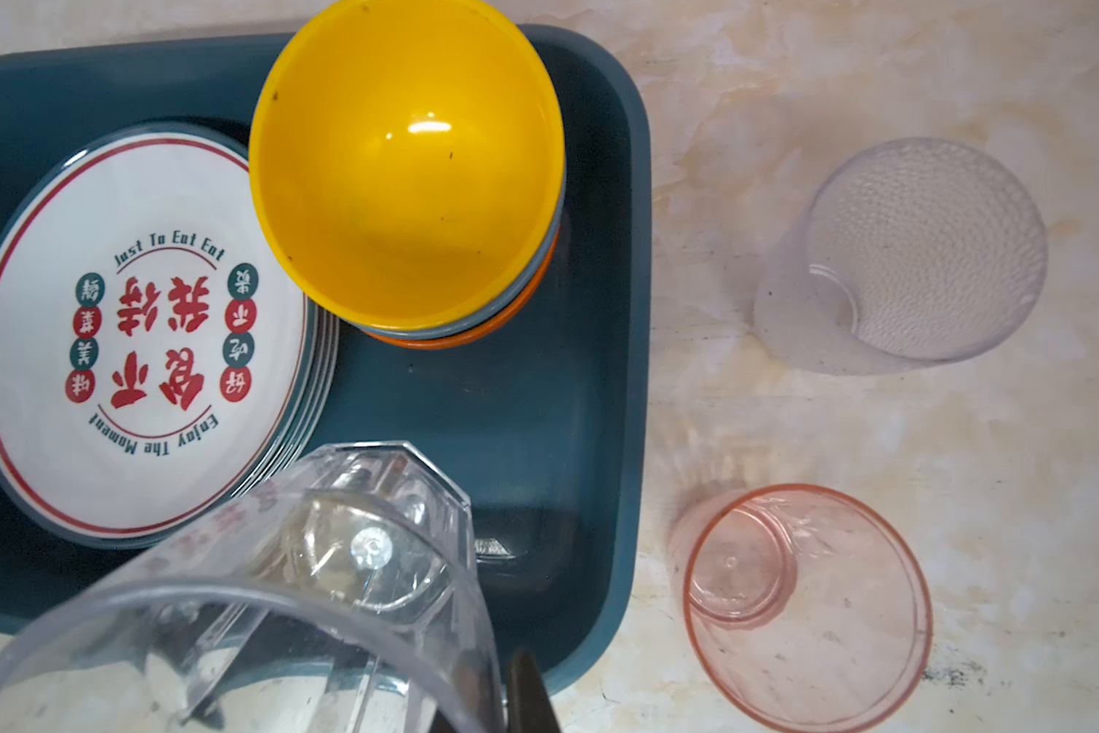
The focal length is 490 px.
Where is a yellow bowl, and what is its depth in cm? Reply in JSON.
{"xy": [408, 141], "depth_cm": 20.8}
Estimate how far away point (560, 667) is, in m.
0.171
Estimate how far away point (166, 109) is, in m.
0.255
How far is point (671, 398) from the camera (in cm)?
24.6
